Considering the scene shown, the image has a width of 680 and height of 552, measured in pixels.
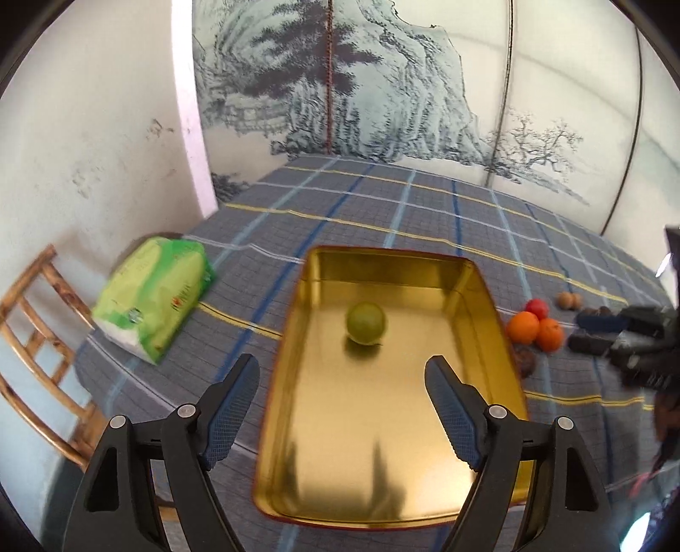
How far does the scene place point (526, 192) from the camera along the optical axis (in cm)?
62.5

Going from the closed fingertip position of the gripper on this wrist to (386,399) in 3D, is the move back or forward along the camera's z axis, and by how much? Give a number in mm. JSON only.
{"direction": "forward", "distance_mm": 68}

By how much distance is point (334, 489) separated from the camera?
5.71 inches

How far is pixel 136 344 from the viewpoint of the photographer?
185 mm

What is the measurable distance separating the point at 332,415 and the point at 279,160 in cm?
82.1

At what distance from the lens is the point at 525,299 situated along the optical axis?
0.284 m

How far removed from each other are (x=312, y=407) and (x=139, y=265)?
22.0 cm

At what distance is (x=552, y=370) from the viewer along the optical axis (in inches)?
8.14

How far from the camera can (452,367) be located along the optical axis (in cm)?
22.0

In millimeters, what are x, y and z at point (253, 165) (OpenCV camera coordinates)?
(-307, -432, 816)

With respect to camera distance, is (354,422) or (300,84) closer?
(354,422)

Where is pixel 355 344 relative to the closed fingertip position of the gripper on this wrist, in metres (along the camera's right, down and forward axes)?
(0.014, 0.018, 0.108)

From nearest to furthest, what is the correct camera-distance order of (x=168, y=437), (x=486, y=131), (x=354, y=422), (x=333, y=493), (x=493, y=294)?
1. (x=168, y=437)
2. (x=333, y=493)
3. (x=354, y=422)
4. (x=493, y=294)
5. (x=486, y=131)

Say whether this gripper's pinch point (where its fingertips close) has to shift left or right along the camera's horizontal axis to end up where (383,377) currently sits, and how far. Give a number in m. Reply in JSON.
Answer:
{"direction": "right", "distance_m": 0.036}

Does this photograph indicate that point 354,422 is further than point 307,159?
No

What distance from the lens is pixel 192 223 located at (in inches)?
37.56

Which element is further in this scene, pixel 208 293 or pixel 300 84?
pixel 300 84

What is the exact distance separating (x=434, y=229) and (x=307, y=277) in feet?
0.800

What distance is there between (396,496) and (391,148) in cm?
78.9

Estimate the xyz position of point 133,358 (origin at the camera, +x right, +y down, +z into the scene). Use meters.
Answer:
(-0.220, 0.075, 0.205)

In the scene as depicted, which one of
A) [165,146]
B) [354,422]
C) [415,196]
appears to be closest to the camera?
[354,422]

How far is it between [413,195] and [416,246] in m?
0.187

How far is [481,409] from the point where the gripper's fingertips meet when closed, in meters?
0.076

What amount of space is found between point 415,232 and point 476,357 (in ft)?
0.717

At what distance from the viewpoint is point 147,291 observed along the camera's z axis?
201mm

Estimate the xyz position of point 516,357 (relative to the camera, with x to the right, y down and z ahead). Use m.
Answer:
(0.166, 0.066, 0.201)

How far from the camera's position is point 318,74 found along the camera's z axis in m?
0.559
